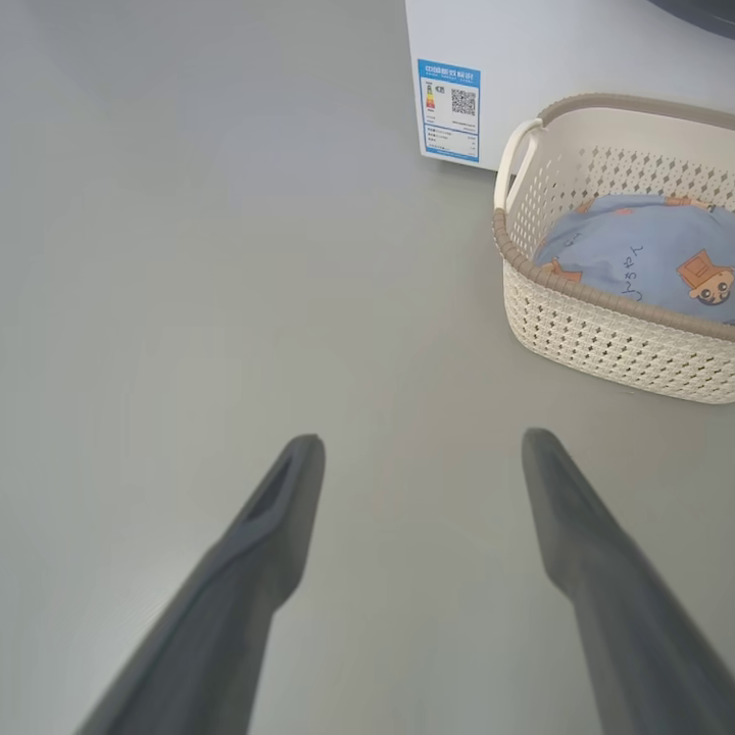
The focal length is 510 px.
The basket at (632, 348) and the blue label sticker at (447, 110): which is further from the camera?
It would be the blue label sticker.
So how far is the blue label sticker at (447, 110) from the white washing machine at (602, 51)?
My estimate is 16.3 centimetres.
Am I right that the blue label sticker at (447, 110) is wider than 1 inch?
yes
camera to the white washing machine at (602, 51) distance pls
I'd estimate 41.4 centimetres.
